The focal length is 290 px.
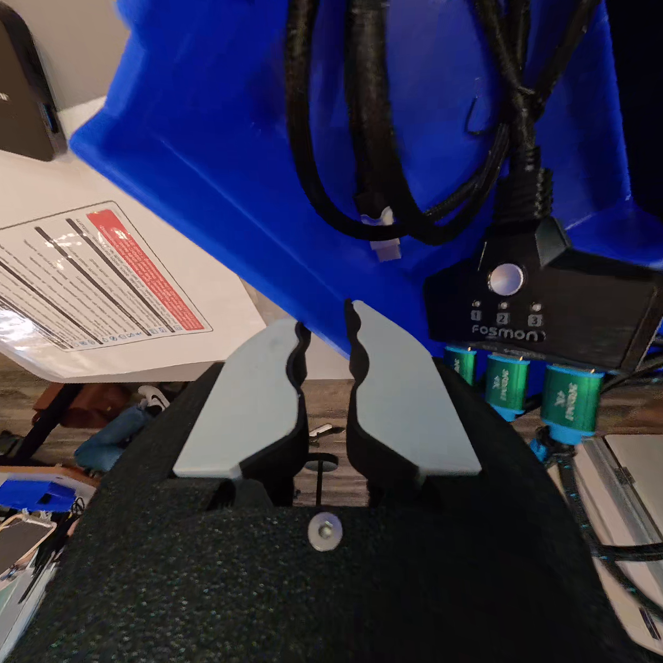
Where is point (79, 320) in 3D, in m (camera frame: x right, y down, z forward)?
(-0.237, -0.010, 0.271)

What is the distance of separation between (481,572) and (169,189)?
0.126 metres

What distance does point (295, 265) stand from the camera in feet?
0.424

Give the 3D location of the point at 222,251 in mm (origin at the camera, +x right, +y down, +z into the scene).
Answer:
(-39, -29, 105)

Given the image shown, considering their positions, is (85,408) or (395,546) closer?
(395,546)

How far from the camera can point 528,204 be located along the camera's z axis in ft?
0.446

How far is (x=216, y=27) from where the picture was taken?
0.090 m

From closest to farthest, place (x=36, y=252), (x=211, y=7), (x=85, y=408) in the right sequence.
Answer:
1. (x=211, y=7)
2. (x=36, y=252)
3. (x=85, y=408)

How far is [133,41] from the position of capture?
0.235 ft

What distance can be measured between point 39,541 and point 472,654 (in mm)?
2871

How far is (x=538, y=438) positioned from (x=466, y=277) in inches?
3.77

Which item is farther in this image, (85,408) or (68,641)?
(85,408)

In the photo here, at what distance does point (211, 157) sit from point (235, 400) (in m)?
0.098

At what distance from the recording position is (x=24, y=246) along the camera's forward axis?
212 mm

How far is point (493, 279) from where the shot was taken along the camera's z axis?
149mm

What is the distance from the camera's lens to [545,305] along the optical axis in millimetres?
134

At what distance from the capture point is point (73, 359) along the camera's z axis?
1.045ft

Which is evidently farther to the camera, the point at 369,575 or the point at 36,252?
the point at 36,252

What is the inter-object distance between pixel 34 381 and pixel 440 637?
2987mm

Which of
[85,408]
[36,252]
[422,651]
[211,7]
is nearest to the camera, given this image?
[422,651]

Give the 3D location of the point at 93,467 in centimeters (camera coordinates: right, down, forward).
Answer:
(-136.4, 78.1, 164.8)

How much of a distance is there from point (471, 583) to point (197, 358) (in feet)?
1.032

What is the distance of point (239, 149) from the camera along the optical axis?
13.0cm
